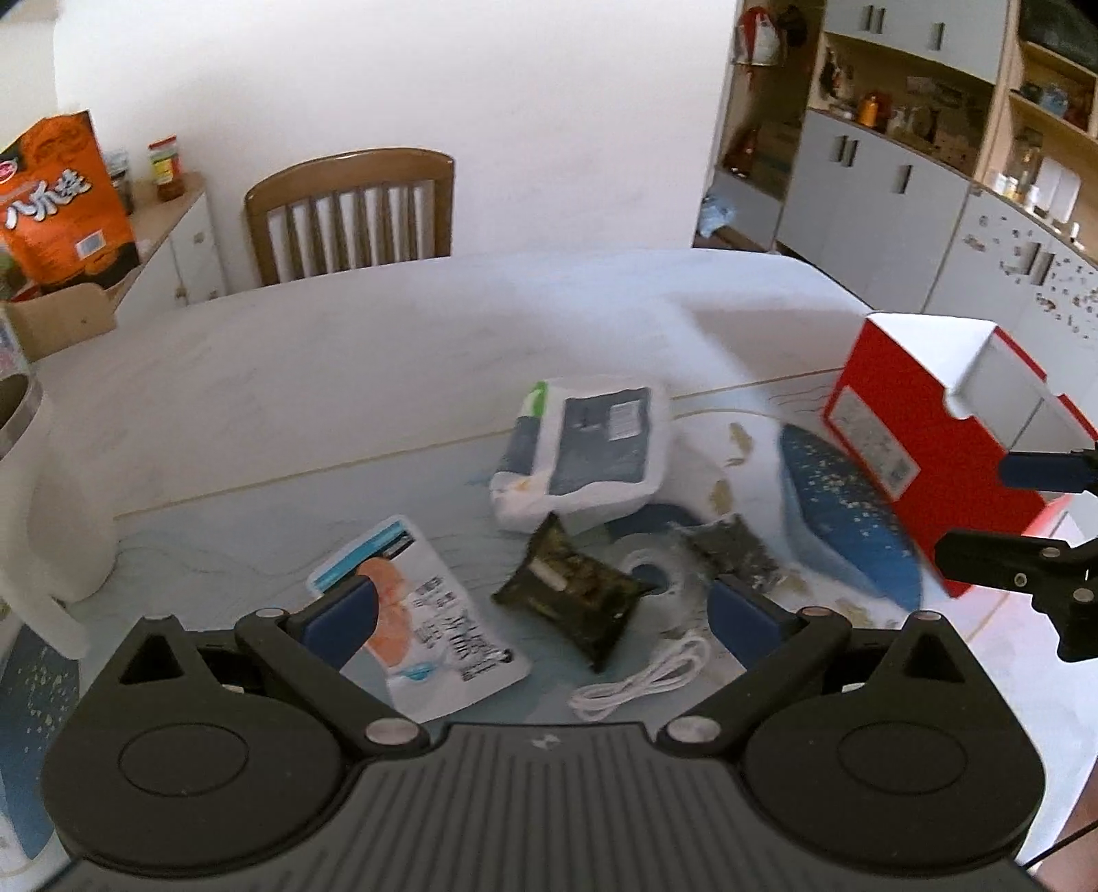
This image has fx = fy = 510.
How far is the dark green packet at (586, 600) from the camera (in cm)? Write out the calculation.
True size ≈ 6.3 cm
Edge pixels: (523, 557), (626, 627)
Apparent size = √((626 − 523)² + (627 − 557)²) = 125 px
Distance from the camera = focal length × true size ÷ apparent size = 510 × 6.3 ÷ 125 = 25.7 cm
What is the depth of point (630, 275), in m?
0.564
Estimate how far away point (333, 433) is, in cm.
34.5
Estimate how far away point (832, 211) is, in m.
2.025
